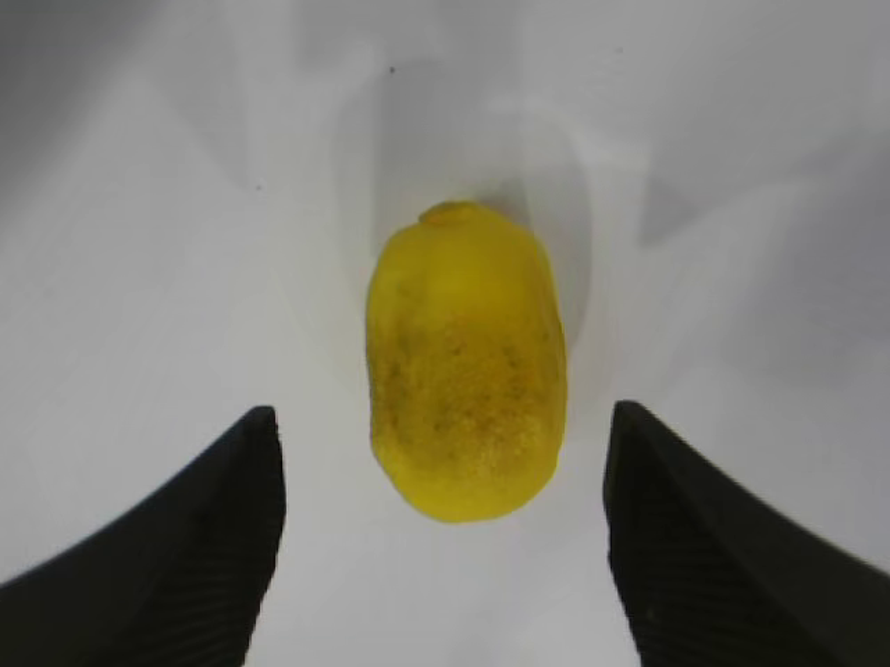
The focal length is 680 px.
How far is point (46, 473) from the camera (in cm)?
17.4
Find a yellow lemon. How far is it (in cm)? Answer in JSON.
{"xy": [466, 361], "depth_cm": 12.5}
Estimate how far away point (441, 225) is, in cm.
13.3
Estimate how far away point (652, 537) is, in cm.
9.6
